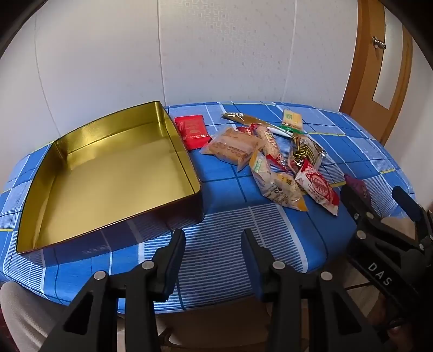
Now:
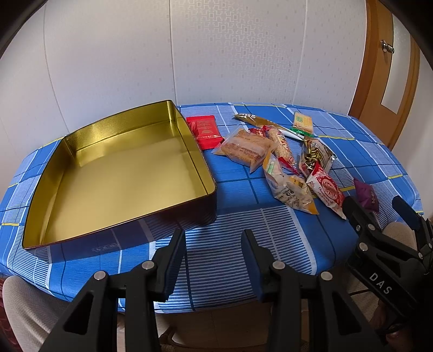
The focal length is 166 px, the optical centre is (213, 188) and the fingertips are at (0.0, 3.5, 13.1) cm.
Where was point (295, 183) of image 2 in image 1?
[283, 180]
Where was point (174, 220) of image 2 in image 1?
[162, 220]
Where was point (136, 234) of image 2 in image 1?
[125, 235]
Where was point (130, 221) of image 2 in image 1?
[119, 222]
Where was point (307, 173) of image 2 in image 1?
[296, 170]
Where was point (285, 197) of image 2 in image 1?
[273, 194]
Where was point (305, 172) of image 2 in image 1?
[294, 169]
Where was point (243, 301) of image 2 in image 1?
[237, 299]
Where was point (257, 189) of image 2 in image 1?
[245, 187]
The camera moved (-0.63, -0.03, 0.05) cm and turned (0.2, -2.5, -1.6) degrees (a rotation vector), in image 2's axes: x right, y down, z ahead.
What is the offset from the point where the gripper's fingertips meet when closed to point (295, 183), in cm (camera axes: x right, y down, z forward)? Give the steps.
Same point in image 1: (283, 180)
Lens distortion: small
Corrected for the turn = (283, 180) rotated by (-0.2, 2.5, 1.6) degrees = (292, 183)
Parallax in x = 292 - 295 = -3 px, too small to triangulate
Depth ≈ 18.4 cm
Right of the camera ≈ 10.0 cm
Down from the camera ≈ -0.5 cm
Offset = (right, down, depth) - fingertips = (10.0, -0.5, 18.4) - (0.0, 3.5, 13.1) = (10.0, -4.0, 5.3) cm
Between the fingers? no
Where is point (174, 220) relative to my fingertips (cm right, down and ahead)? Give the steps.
Same point in image 1: (162, 220)
Lens distortion: small
Corrected for the turn = (162, 220) rotated by (-0.2, 2.5, 1.6) degrees = (169, 219)
Parallax in x = 169 - 174 = -5 px, too small to triangulate
Depth ≈ 15.3 cm
Right of the camera = (x - centre x) × depth / focal length = (174 - 213) × 15.3 / 166 = -3.6 cm
Down from the camera = (y - centre y) × depth / focal length = (220 - 188) × 15.3 / 166 = 2.9 cm
Offset = (right, down, depth) - fingertips = (-3.6, 2.9, 15.3) - (0.0, 3.5, 13.1) = (-3.6, -0.6, 2.2) cm
Between the fingers? no
